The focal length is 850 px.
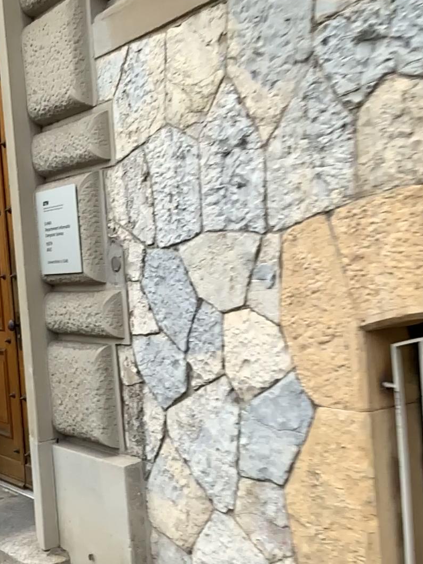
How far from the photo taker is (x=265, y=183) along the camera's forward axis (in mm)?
2931

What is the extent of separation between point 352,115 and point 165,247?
1.08 metres

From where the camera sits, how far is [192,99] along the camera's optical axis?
320cm

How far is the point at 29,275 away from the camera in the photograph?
401 centimetres

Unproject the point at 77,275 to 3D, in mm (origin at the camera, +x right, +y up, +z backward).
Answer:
(-623, 30, -3918)

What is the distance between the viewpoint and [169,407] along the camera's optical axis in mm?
3479

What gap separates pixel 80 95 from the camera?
3.79 m

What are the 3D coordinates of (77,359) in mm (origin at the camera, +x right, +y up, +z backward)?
(-630, -364, -3961)

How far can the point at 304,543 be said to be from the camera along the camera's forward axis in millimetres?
2906

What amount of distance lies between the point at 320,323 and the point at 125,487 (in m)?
1.41

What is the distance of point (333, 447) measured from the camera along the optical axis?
276cm

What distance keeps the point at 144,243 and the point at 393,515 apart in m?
1.46

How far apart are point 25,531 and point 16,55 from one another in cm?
247

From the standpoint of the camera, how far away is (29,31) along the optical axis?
3.94 metres

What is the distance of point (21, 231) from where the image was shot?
3980mm

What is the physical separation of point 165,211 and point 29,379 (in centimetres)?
130

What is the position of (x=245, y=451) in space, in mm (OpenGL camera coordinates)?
(121, -617, -3113)
